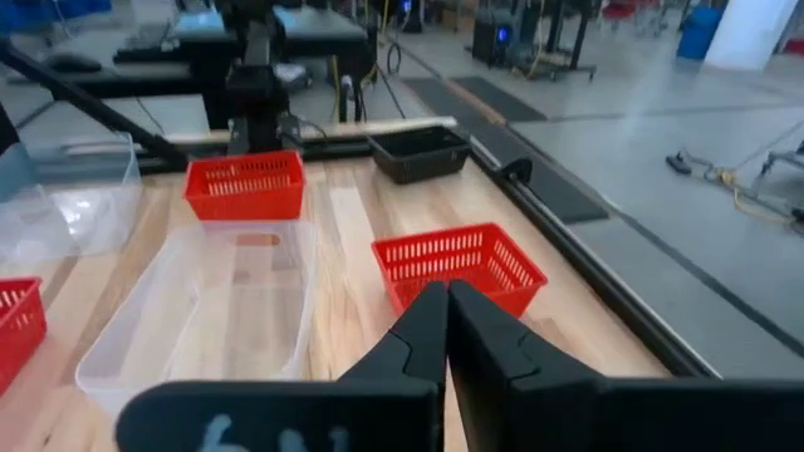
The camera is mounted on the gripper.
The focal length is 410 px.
[request] Need depth of the red perforated plastic basket near (x=23, y=327) from the camera.
[reply] roughly 13.9 in
[request] Up or down in the image to point at the red perforated plastic basket near (x=23, y=327)?
[reply] down
[request] Sideways distance, fingertips to the red perforated plastic basket near (x=23, y=327)?
[reply] left by 13.6 in
